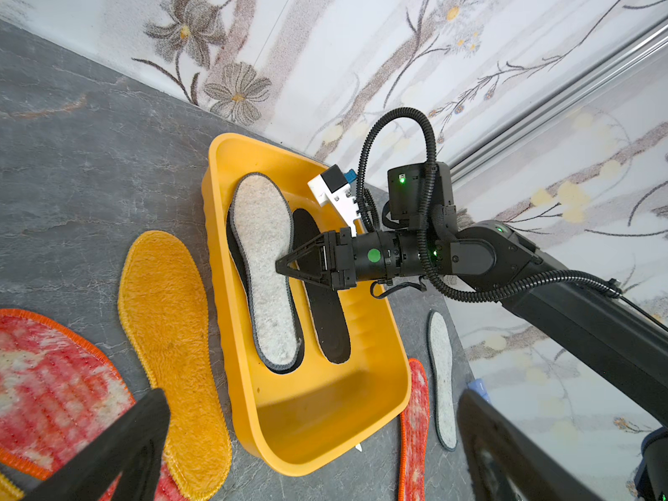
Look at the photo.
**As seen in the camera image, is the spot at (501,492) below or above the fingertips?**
The spot at (501,492) appears below the fingertips in the camera image.

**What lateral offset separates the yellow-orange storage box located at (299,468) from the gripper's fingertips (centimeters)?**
For the yellow-orange storage box located at (299,468): 1.4 centimetres left.

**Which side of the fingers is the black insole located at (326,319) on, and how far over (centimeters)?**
Best guess: 1.6 centimetres right.

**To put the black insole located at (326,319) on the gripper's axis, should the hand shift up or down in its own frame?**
For pointing at the black insole located at (326,319), the required vertical shift in the gripper's own frame is down.

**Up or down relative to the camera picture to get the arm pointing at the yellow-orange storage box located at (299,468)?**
Go down to aim at the yellow-orange storage box located at (299,468).

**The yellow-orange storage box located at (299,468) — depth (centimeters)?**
Its depth is about 23.0 centimetres.

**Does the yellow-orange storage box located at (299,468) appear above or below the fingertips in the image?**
The yellow-orange storage box located at (299,468) appears below the fingertips in the image.

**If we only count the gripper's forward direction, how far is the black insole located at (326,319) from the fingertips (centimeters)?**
Something like 25.0 centimetres.

